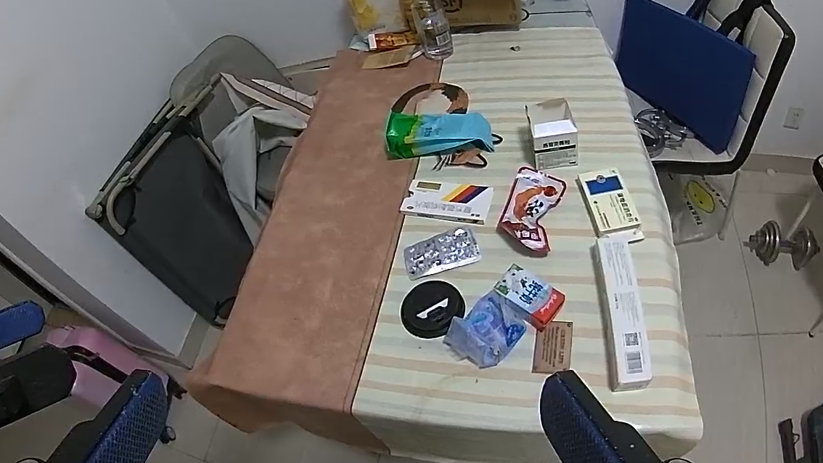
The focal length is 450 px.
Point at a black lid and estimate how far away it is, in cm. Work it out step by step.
Position in the image: (433, 309)
Edges: (409, 332), (452, 285)
Span in the image = √((452 − 409)² + (332 − 285)²) = 64 px
Actual span ≈ 9.4 cm
Depth = focal length × actual span ÷ span in the image = 450 × 9.4 ÷ 64 = 66.1 cm
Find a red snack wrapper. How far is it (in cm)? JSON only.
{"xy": [531, 206], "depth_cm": 66.9}
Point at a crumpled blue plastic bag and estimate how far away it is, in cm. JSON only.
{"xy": [488, 330], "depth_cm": 55.8}
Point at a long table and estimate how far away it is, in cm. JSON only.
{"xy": [509, 406], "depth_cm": 51.5}
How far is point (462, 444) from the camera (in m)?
0.59
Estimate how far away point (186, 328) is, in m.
1.68
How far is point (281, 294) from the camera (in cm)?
75.2
